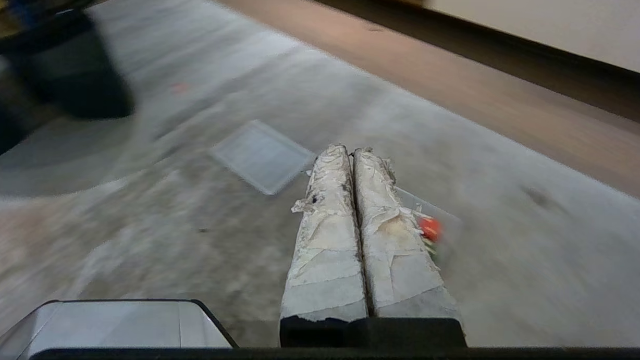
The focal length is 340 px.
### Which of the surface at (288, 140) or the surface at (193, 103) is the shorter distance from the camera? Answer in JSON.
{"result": "surface at (288, 140)"}

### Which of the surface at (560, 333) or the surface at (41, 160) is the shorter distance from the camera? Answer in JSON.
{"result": "surface at (560, 333)"}

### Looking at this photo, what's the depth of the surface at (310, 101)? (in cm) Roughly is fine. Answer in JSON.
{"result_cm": 113}

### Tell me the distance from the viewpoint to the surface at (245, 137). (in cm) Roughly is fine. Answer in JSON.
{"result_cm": 104}

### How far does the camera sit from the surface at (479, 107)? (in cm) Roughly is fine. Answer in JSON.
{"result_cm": 107}

